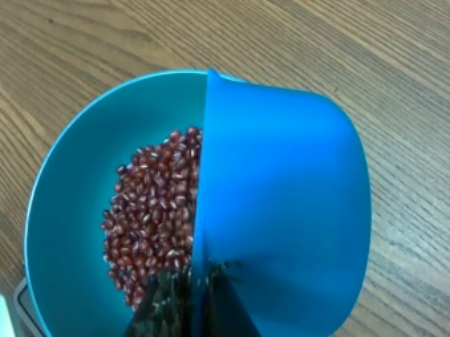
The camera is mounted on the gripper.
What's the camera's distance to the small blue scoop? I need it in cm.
10.1 centimetres.
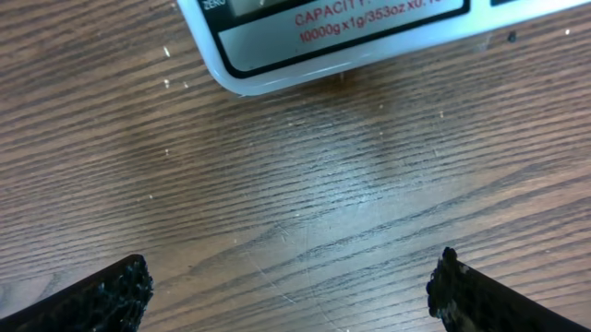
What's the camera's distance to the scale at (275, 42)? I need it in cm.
8.4 centimetres.
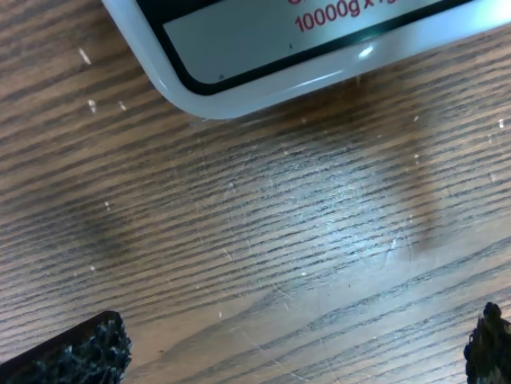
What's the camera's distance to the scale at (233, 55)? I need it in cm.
6.5 centimetres.
